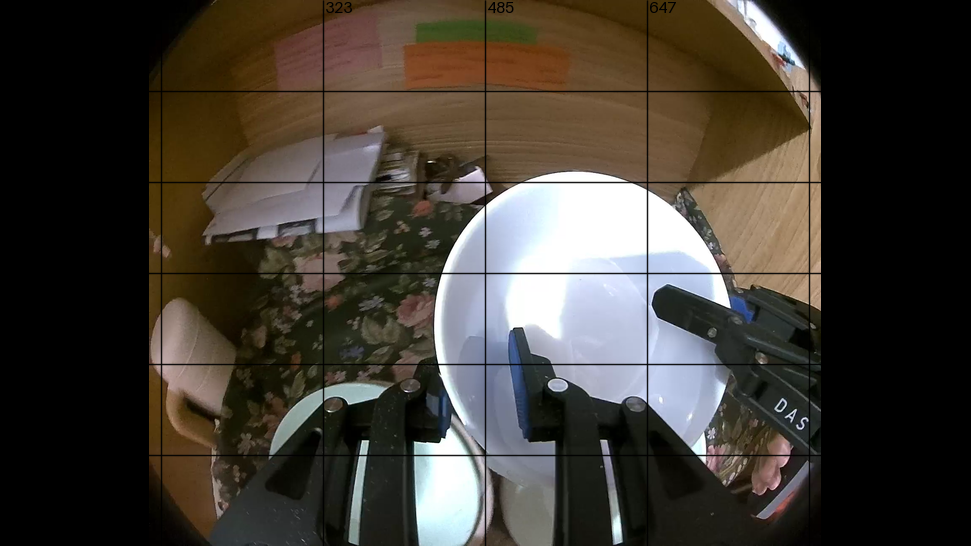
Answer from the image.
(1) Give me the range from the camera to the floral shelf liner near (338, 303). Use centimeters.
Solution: Approximately 26.7cm
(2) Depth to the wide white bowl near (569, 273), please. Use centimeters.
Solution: Approximately 14.0cm
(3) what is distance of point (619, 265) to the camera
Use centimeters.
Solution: Approximately 14.1cm
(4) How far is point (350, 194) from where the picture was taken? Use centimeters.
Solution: Approximately 18.4cm
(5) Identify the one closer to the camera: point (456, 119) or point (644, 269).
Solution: Point (644, 269)
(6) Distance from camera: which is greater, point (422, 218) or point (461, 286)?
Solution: Point (422, 218)
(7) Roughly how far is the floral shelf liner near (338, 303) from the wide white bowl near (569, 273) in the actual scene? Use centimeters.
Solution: Approximately 25.6cm
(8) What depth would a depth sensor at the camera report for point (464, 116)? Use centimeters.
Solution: Approximately 29.0cm
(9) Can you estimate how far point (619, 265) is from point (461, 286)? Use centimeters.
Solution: Approximately 9.8cm
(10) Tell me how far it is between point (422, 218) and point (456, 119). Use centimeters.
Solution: Approximately 15.0cm
